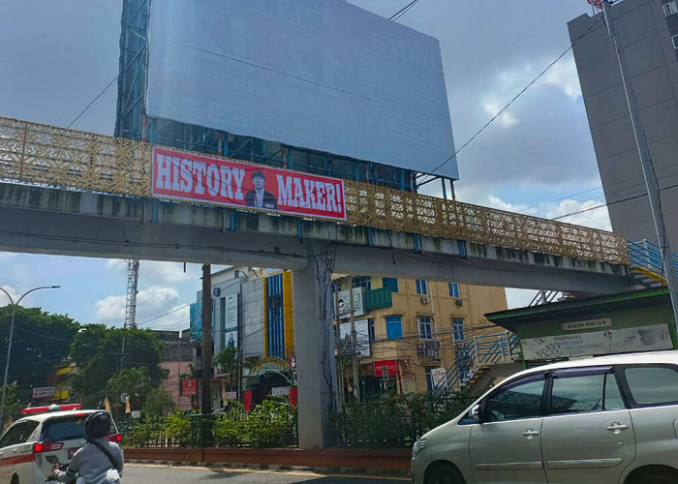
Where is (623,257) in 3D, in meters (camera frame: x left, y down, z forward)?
(-13.37, 0.71, 25.53)

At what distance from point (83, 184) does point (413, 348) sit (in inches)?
1268

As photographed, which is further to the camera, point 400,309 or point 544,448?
point 400,309

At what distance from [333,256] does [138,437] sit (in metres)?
12.2

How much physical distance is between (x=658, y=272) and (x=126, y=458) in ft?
81.6

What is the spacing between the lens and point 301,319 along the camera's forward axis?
16.0 meters

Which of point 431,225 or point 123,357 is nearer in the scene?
point 431,225

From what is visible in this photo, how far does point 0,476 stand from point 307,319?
8.18 metres

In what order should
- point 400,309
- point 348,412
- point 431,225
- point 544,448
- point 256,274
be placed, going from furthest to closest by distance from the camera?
1. point 256,274
2. point 400,309
3. point 431,225
4. point 348,412
5. point 544,448

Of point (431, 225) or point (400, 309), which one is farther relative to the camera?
point (400, 309)

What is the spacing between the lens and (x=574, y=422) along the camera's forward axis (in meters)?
5.46

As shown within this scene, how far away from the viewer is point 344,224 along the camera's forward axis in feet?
54.8

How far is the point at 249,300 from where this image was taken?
170 feet

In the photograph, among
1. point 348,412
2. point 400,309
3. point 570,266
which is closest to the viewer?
point 348,412

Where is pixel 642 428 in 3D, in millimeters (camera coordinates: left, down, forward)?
(-2754, 1691, 4926)

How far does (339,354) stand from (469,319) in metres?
12.5

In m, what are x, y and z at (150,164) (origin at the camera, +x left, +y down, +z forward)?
(4.73, -1.96, 13.63)

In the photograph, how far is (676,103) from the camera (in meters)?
48.6

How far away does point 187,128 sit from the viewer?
21.5 meters

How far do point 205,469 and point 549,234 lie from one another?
1629 centimetres

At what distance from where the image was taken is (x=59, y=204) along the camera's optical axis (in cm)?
1250

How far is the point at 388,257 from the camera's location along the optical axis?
18.5 m

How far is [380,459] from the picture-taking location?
11.6 meters
